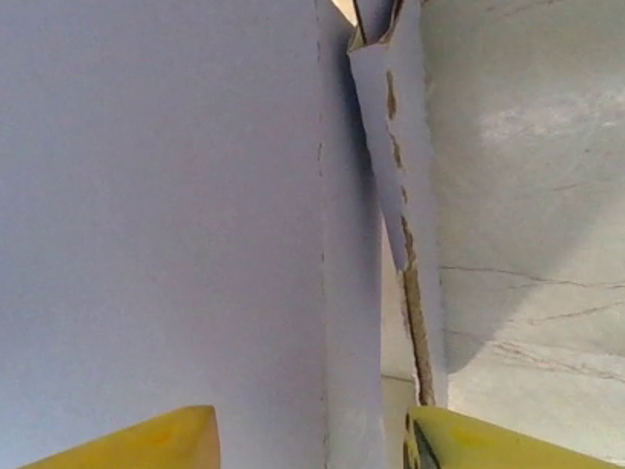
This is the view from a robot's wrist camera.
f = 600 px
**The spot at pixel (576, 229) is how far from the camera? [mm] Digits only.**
128

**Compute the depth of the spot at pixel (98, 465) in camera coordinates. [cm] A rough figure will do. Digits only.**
7

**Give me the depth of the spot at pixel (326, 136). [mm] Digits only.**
84

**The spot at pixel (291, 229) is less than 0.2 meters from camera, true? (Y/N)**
Y

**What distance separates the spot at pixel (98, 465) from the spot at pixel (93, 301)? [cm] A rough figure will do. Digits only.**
4

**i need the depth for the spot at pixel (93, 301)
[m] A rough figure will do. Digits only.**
0.11

